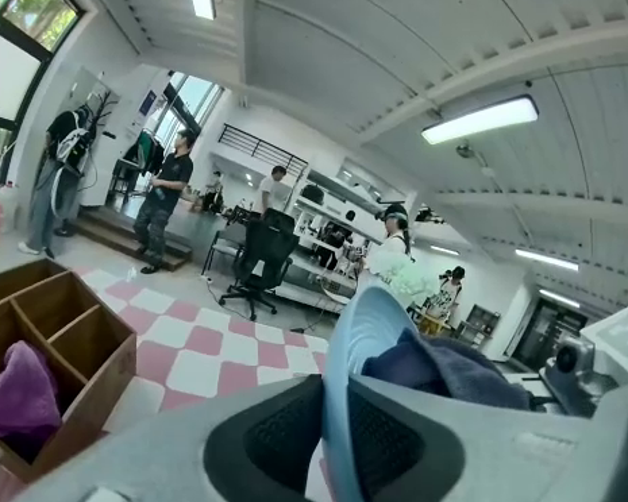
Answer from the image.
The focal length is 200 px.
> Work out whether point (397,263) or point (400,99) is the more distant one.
point (400,99)
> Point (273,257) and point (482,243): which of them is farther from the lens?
point (482,243)
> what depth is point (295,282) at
3.27 metres
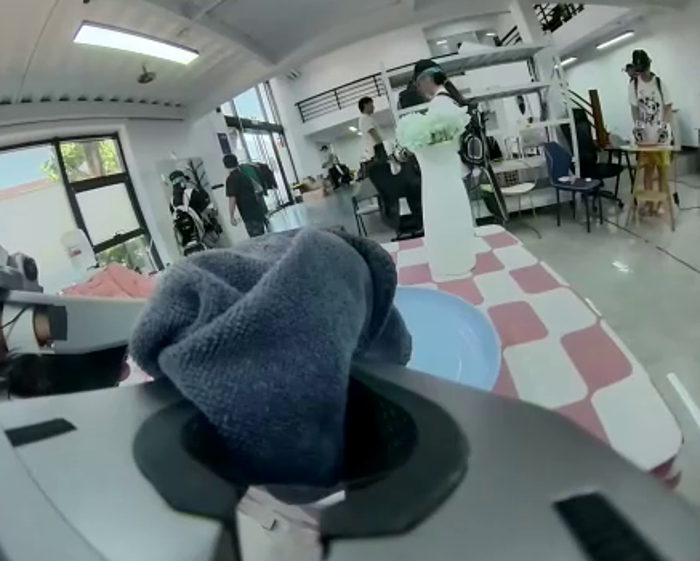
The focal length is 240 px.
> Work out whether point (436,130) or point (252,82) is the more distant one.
point (252,82)
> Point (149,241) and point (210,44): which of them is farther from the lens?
point (149,241)
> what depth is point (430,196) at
0.41 metres
